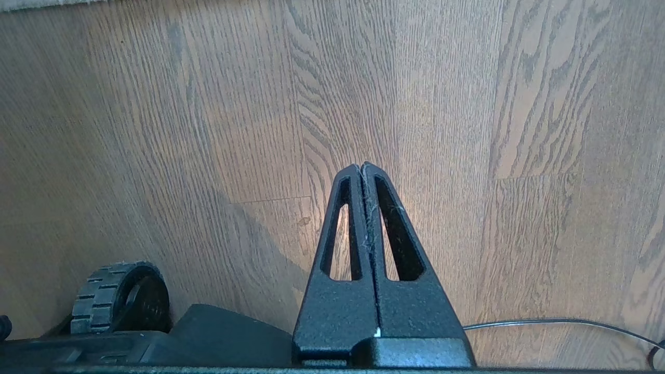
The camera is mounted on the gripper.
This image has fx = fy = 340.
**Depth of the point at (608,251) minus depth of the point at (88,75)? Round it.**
10 cm.

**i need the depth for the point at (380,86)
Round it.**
41 cm.

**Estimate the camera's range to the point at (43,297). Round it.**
55 cm.

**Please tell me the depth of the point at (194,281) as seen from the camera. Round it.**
53 cm.

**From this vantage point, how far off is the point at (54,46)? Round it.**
40 cm.

